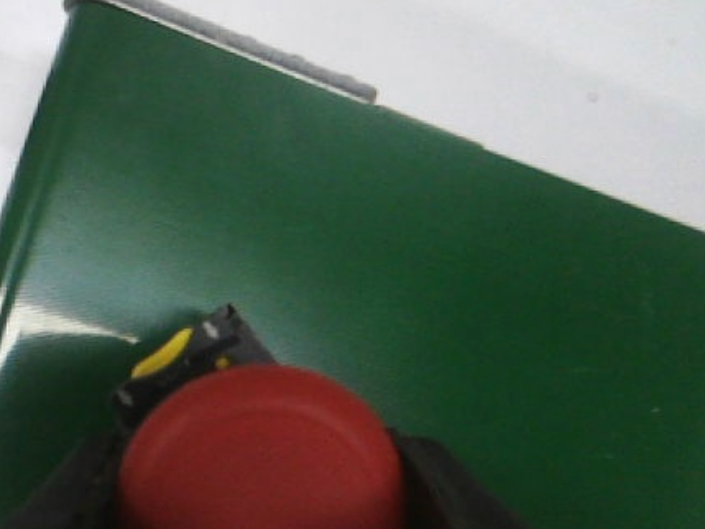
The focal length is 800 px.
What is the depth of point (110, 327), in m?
0.19
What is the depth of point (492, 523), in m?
0.10
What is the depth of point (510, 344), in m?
0.21
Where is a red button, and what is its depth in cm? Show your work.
Location: (262, 487)
Opposite edges: (119, 515), (401, 515)
Size in the image = 401 − 119 = 282 px
Actual size ≈ 3.8 cm
Distance = focal length × actual size ÷ size in the image = 800 × 3.8 ÷ 282 = 10.8 cm
